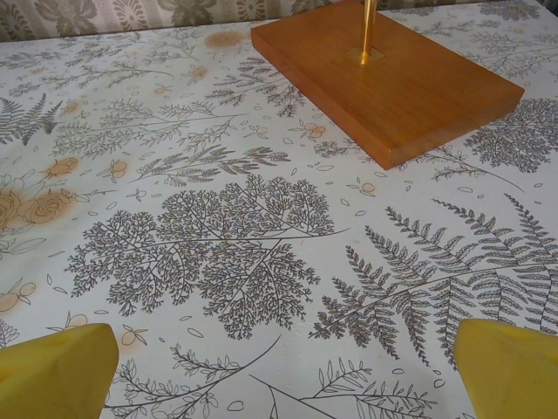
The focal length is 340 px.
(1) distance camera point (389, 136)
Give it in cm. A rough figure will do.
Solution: 22 centimetres
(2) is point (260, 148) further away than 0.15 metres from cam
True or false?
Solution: True
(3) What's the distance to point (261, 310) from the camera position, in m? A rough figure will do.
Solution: 0.17 metres
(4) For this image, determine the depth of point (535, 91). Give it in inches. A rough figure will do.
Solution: 11 inches
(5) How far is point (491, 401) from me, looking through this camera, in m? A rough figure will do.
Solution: 0.08 metres
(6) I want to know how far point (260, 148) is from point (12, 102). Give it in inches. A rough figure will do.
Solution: 10 inches
